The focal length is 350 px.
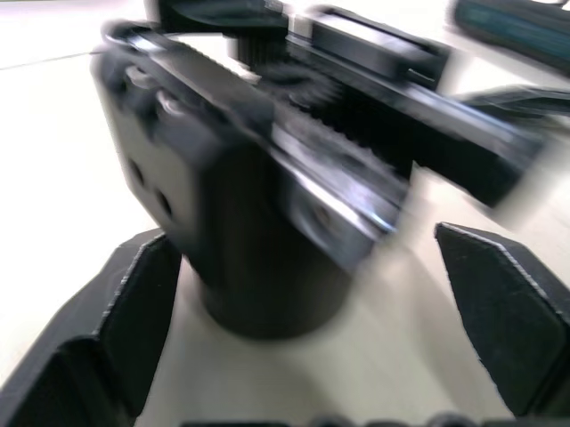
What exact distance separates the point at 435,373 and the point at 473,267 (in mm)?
29

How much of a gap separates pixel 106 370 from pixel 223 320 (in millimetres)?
32

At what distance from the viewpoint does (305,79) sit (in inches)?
2.84

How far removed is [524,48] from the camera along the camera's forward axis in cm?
27.0

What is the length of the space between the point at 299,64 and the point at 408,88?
2.4 cm

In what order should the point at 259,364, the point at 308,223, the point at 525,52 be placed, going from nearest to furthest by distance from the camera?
the point at 308,223 < the point at 259,364 < the point at 525,52

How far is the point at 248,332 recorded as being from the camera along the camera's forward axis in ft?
0.290

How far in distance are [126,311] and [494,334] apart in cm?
7.5

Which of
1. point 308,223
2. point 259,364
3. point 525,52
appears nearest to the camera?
point 308,223

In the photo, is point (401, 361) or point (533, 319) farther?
point (401, 361)

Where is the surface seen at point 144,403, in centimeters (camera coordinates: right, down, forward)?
(-2.9, 4.1, 7.3)

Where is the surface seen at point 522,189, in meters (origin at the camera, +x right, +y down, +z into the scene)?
(0.039, -0.004, 0.056)

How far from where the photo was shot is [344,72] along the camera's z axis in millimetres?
71

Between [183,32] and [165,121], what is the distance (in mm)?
28

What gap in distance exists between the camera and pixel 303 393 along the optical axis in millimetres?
84

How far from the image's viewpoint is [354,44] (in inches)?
2.77

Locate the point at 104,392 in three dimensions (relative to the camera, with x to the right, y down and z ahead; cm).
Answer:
(-3.2, 3.3, 6.2)

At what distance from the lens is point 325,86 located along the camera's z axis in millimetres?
71

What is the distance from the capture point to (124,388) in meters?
0.064

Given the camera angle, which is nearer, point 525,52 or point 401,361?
point 401,361

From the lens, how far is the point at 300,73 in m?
0.073

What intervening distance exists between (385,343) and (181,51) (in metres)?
0.085

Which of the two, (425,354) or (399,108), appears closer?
(399,108)
